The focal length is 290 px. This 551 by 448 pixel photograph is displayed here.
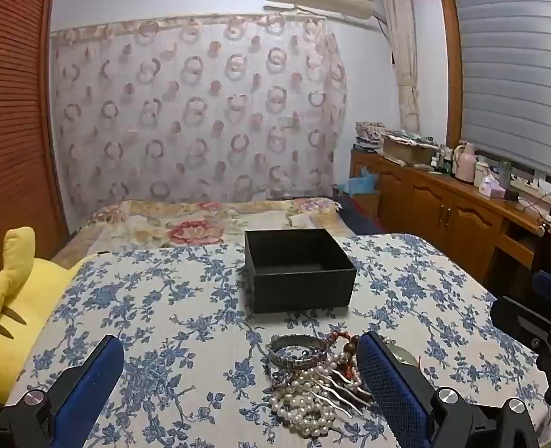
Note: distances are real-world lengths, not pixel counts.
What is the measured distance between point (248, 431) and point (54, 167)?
1.396 meters

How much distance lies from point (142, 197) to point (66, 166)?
710mm

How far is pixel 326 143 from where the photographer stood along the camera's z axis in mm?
2302

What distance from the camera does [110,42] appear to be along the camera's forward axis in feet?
5.182

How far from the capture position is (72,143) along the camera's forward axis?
175.9 centimetres

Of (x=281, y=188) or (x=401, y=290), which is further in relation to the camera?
(x=281, y=188)

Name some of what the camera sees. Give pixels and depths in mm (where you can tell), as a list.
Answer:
- open black box (298, 269)
- silver bangle (294, 350)
- yellow plush toy (7, 324): 343 mm

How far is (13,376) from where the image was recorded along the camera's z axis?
0.918 ft

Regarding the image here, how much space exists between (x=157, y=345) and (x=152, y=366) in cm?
3.2

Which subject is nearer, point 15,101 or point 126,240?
point 15,101

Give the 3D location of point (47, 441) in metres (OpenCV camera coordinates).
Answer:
(-0.050, 0.048, 0.035)

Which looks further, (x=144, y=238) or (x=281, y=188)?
(x=281, y=188)

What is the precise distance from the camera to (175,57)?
5.881ft

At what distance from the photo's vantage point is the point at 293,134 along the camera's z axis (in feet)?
7.317

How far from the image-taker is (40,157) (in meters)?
0.905

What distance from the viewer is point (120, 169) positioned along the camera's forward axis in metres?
1.957

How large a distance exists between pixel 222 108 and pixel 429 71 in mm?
1676

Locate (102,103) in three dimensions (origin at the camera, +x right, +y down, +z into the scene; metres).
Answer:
(-1.245, -0.948, 1.735)
